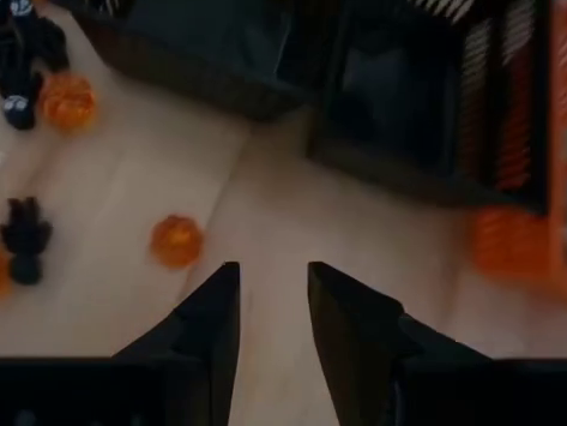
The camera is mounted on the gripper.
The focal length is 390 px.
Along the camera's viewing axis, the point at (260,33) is 21.6 centimetres out.
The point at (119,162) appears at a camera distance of 17.4 centimetres.
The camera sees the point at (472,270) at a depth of 22.5 centimetres.
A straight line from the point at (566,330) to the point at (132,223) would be 24.7 centimetres long.
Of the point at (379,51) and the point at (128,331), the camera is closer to the point at (128,331).
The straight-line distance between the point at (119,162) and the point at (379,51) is 16.9 centimetres.
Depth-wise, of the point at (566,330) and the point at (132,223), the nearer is the point at (132,223).
